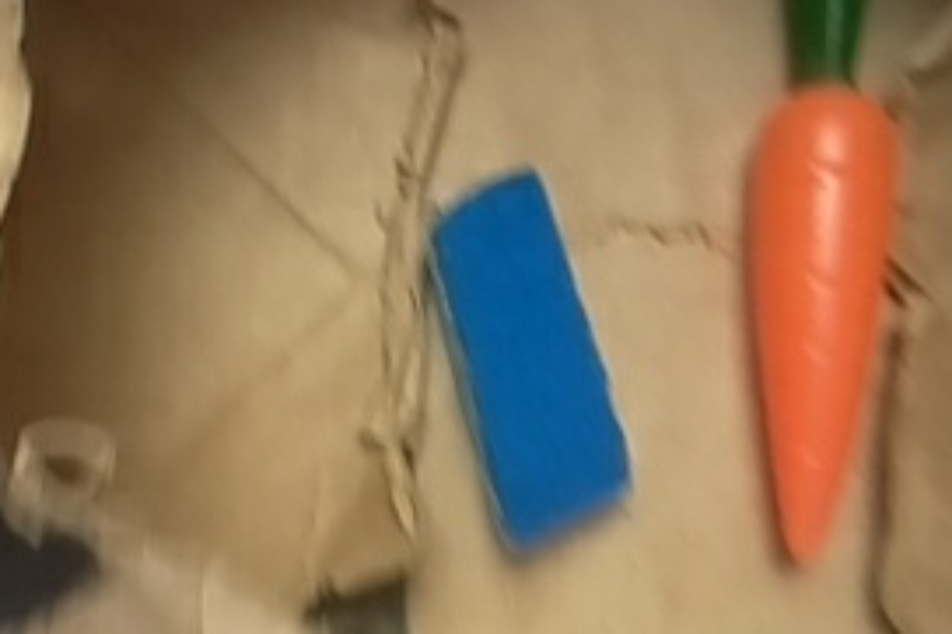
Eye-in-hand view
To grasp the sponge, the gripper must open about 3 centimetres.
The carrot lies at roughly 23 centimetres from the camera.
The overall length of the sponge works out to 7 centimetres.
